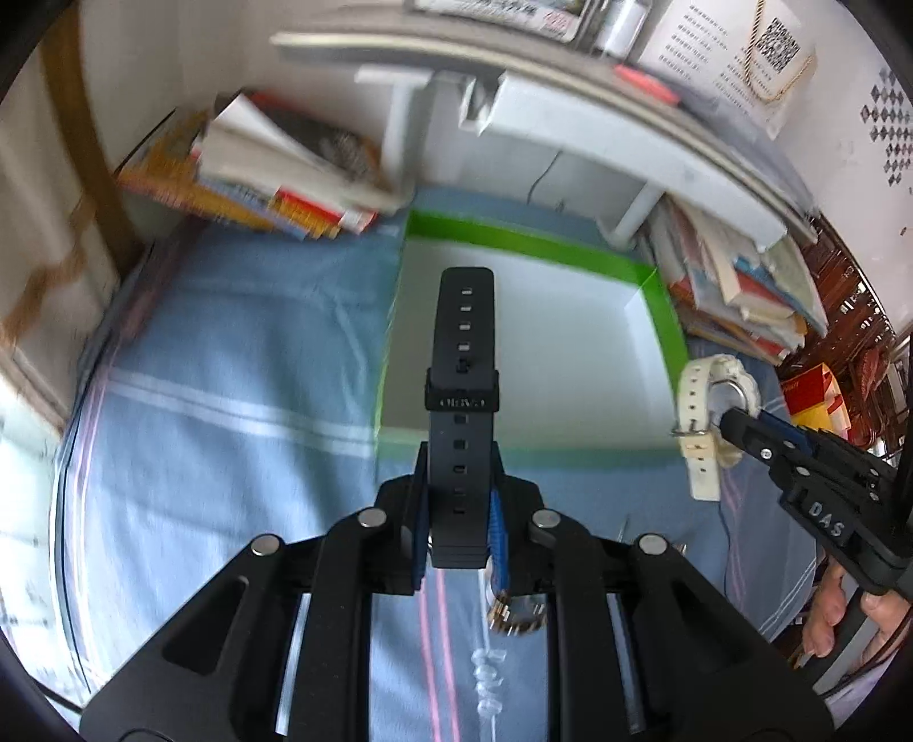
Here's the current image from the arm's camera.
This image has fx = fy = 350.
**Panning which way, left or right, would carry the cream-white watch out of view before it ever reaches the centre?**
left

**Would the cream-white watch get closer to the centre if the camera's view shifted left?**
no

